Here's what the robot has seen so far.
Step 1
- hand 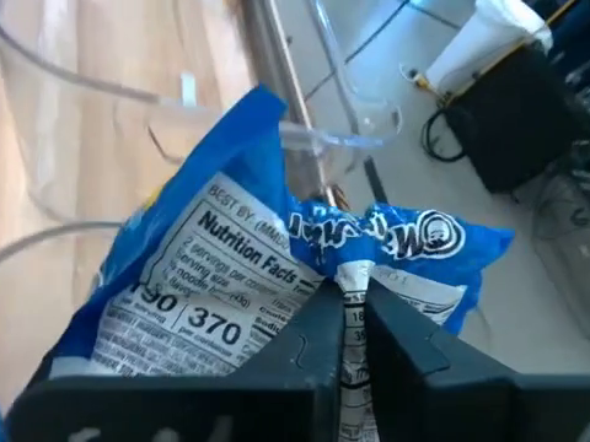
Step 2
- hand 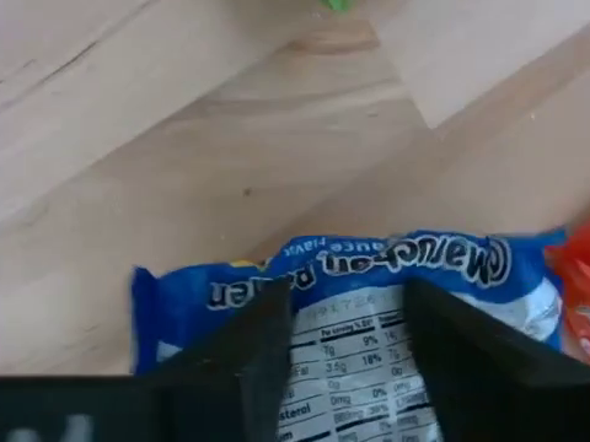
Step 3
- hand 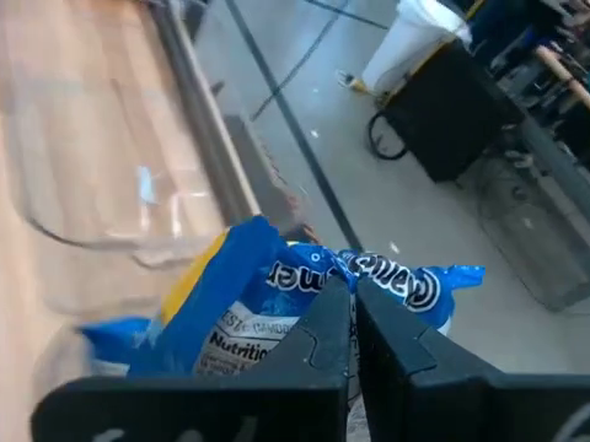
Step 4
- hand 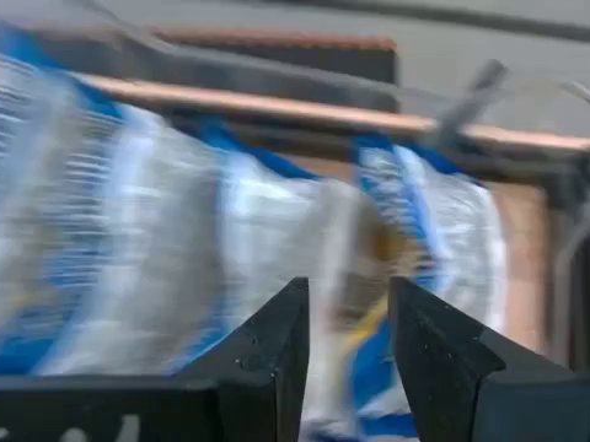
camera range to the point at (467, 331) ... 71mm
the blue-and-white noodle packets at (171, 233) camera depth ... 171mm
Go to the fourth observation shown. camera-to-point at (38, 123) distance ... 158mm
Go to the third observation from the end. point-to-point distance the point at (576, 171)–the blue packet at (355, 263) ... 104mm
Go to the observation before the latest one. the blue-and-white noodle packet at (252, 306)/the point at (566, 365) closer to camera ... the blue-and-white noodle packet at (252, 306)
